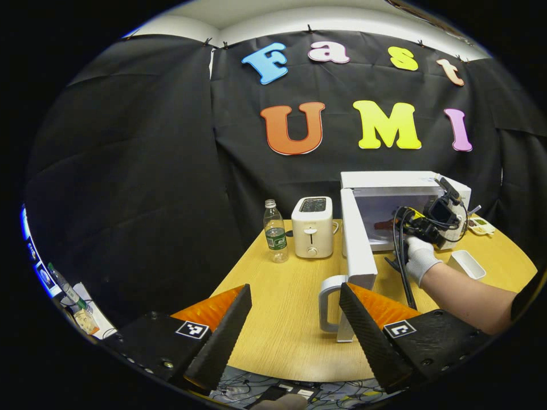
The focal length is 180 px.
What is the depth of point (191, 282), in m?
0.70
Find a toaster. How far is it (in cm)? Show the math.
Pixel: (313, 209)
Endpoints: (292, 229), (332, 226)
Span in pixels = sqrt((332 - 292)^2 + (229 - 226)^2) = 40 px
Physical span: about 11.5 cm
Distance from the camera = focal length * physical span / span in pixels = 180 * 11.5 / 40 = 51.8 cm
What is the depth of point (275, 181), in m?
0.86
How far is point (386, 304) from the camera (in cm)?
9.8
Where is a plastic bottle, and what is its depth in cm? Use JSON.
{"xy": [274, 229], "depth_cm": 50.4}
